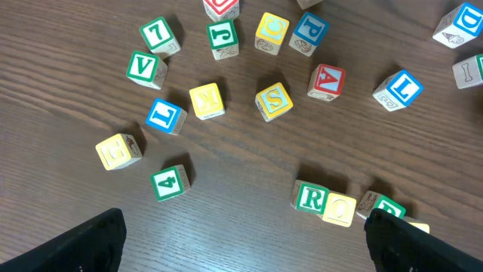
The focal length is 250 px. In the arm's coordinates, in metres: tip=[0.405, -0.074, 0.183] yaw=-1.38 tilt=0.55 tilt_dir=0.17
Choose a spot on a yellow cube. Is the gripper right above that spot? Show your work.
Yellow cube: pixel (205, 95)
Spot straight below the gripper: (239, 180)
Error right in the image ≈ -0.037 m
Error up in the image ≈ 0.091 m
Image right, in the arm's axes = (cos(yaw), sin(yaw)) = (cos(-1.38), sin(-1.38)) = (0.190, -0.982)
Image up, in the arm's axes = (-sin(yaw), cos(yaw)) = (0.982, 0.190)
Move = error right × image right + error up × image up = -0.037 × (0.190, -0.982) + 0.091 × (0.982, 0.190) = (0.082, 0.054) m
Target = tip + move = (0.405, -0.074) + (0.082, 0.054) = (0.487, -0.020) m
Distance to move = √(0.082² + 0.054²) = 0.098 m
Lined up (within 0.02 m)? 0.098 ≥ 0.02, so no
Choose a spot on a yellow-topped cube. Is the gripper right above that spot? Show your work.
Yellow-topped cube: pixel (274, 103)
Spot straight below the gripper: (239, 180)
Error right in the image ≈ 0.036 m
Error up in the image ≈ 0.084 m
Image right, in the arm's axes = (cos(yaw), sin(yaw)) = (cos(-1.38), sin(-1.38)) = (0.190, -0.982)
Image up, in the arm's axes = (-sin(yaw), cos(yaw)) = (0.982, 0.190)
Move = error right × image right + error up × image up = 0.036 × (0.190, -0.982) + 0.084 × (0.982, 0.190) = (0.089, -0.019) m
Target = tip + move = (0.405, -0.074) + (0.089, -0.019) = (0.494, -0.093) m
Distance to move = √(0.089² + (-0.019)²) = 0.091 m
Lined up (within 0.02 m)? 0.091 ≥ 0.02, so no
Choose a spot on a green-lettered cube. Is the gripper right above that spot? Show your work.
Green-lettered cube: pixel (146, 72)
Spot straight below the gripper: (239, 180)
Error right in the image ≈ -0.101 m
Error up in the image ≈ 0.115 m
Image right, in the arm's axes = (cos(yaw), sin(yaw)) = (cos(-1.38), sin(-1.38)) = (0.190, -0.982)
Image up, in the arm's axes = (-sin(yaw), cos(yaw)) = (0.982, 0.190)
Move = error right × image right + error up × image up = -0.101 × (0.190, -0.982) + 0.115 × (0.982, 0.190) = (0.094, 0.121) m
Target = tip + move = (0.405, -0.074) + (0.094, 0.121) = (0.499, 0.047) m
Distance to move = √(0.094² + 0.121²) = 0.153 m
Lined up (within 0.02 m)? 0.153 ≥ 0.02, so no
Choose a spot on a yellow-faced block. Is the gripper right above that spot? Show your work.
Yellow-faced block: pixel (341, 203)
Spot straight below the gripper: (239, 180)
Error right in the image ≈ 0.105 m
Error up in the image ≈ -0.019 m
Image right, in the arm's axes = (cos(yaw), sin(yaw)) = (cos(-1.38), sin(-1.38)) = (0.190, -0.982)
Image up, in the arm's axes = (-sin(yaw), cos(yaw)) = (0.982, 0.190)
Move = error right × image right + error up × image up = 0.105 × (0.190, -0.982) + (-0.019) × (0.982, 0.190) = (0.001, -0.107) m
Target = tip + move = (0.405, -0.074) + (0.001, -0.107) = (0.406, -0.181) m
Distance to move = √(0.001² + (-0.107)²) = 0.107 m
Lined up (within 0.02 m)? 0.107 ≥ 0.02, so no
